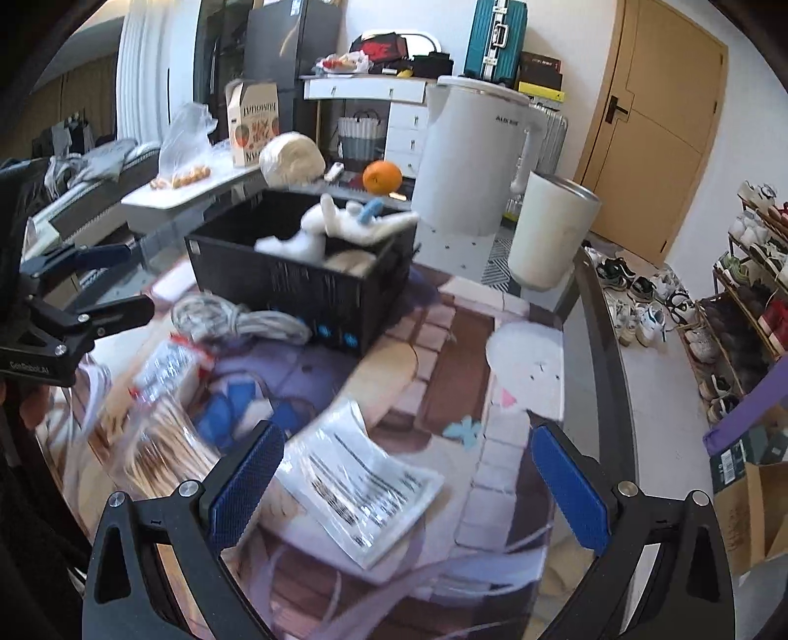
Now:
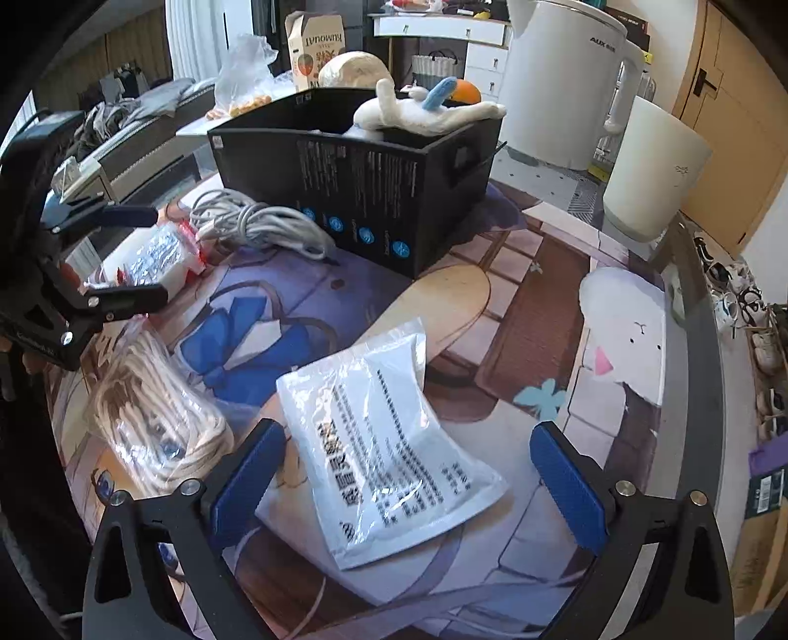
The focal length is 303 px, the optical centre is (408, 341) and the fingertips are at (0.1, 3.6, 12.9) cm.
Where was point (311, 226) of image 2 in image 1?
[292, 322]
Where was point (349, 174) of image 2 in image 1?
[310, 287]
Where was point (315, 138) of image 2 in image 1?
[283, 260]
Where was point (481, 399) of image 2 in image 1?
[420, 437]
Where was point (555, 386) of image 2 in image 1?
[472, 420]
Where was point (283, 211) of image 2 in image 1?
[266, 314]
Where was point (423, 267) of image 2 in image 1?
[367, 348]
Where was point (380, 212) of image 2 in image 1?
[335, 314]
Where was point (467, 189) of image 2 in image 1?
[394, 284]
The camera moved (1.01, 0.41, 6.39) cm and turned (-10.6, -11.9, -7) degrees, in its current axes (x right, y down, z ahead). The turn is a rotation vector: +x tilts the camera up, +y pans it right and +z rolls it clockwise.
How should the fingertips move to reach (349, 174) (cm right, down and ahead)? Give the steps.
Same point in image 1: (310, 287)
Lens distortion: too large to triangulate
Estimated depth ≈ 12.5 cm
Right of the camera ≈ -2.8 cm
Down from the camera ≈ -7.8 cm
From the fingertips = (right, down, depth) - fingertips = (-2.8, -7.8, 12.5) - (0.1, 3.6, 12.9) = (-2.9, -11.4, -0.4) cm
If I closed now, would that point be between the fingertips? no
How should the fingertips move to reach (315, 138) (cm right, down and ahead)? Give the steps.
Same point in image 1: (283, 260)
Lens distortion: too large to triangulate
Estimated depth ≈ 11.6 cm
Right of the camera ≈ -4.5 cm
Down from the camera ≈ -9.7 cm
From the fingertips = (right, down, depth) - fingertips = (-4.5, -9.7, 11.6) - (0.1, 3.6, 12.9) = (-4.6, -13.3, -1.3) cm
If I closed now, would that point be between the fingertips? no
